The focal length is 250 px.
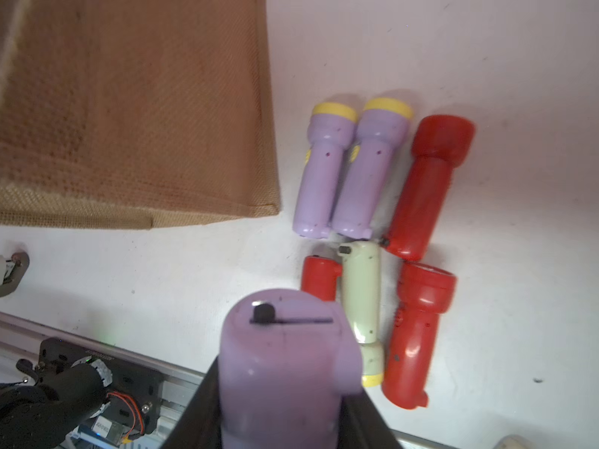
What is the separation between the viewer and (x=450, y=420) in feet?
0.844

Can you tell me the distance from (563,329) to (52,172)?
372mm

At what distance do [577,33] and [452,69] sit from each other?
0.332ft

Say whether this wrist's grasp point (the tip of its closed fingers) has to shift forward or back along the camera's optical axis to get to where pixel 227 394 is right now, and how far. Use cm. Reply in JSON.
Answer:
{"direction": "back", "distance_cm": 2.8}

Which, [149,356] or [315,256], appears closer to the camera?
[315,256]

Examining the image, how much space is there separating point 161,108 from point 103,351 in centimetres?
35.2

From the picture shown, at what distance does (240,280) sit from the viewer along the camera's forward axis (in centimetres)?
29.3

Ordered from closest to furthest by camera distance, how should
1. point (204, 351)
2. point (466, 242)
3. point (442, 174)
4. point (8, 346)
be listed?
point (442, 174), point (466, 242), point (204, 351), point (8, 346)

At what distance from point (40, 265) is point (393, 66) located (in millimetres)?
534

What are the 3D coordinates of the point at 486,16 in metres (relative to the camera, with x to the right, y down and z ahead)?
(0.181, -0.190, 0.261)

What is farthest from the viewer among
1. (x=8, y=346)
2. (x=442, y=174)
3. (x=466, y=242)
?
(x=8, y=346)

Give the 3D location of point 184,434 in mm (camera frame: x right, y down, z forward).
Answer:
(-28, 47, 59)

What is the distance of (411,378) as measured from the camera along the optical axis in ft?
0.755

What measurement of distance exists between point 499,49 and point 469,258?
7.47 inches

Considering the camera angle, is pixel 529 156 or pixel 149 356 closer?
pixel 529 156

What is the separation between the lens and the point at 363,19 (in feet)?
0.920

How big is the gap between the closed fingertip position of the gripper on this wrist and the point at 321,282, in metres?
0.153

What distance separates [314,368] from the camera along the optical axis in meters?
0.067

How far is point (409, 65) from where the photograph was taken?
0.271 meters

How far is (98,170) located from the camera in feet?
0.300

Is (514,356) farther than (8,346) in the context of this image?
No

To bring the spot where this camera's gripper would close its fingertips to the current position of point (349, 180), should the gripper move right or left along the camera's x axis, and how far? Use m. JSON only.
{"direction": "right", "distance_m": 0.053}

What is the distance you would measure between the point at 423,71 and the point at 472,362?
0.893 feet

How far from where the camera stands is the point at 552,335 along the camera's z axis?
246 mm

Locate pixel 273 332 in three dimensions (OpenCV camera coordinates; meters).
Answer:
(-0.008, 0.029, 0.072)

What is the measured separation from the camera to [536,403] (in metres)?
0.247

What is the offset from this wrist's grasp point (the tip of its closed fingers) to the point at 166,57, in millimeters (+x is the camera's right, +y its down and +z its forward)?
(-62, -131, 30)
